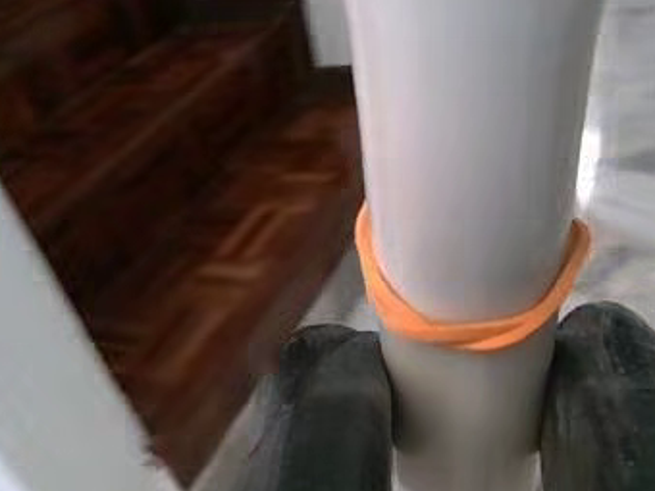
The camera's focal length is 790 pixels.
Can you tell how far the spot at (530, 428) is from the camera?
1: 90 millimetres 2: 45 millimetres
1
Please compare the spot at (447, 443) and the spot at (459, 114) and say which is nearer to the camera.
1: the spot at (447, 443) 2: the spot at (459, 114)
2
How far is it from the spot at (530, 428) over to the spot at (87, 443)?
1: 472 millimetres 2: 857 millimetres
2
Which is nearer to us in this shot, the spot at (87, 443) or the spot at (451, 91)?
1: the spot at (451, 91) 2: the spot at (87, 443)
1
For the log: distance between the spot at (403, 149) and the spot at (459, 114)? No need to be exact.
6 millimetres
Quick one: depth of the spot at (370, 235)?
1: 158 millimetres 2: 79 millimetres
2
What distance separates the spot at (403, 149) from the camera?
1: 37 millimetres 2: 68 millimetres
2
